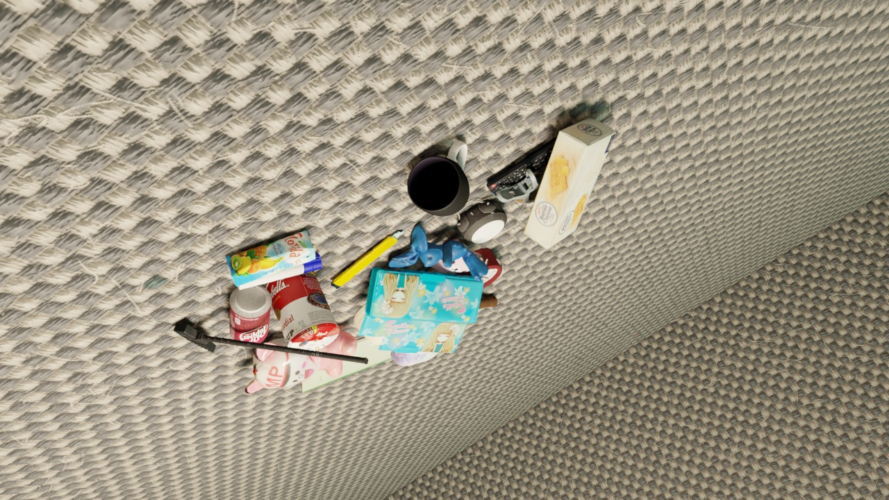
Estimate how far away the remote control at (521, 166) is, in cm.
109.0
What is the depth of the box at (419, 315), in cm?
122.2
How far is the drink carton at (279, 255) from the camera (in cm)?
94.7
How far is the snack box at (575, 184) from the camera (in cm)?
108.6
